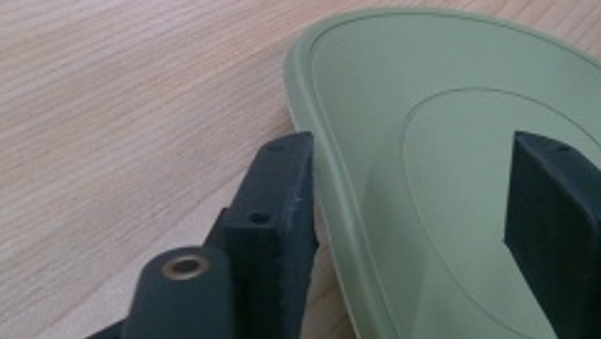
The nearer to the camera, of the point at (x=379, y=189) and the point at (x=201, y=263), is the point at (x=201, y=263).
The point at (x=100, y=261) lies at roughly 14.1 cm from the camera.
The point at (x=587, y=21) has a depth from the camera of 22.5 cm.
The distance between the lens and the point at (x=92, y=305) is 13.6 cm.
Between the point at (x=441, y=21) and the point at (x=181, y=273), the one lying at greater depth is the point at (x=441, y=21).
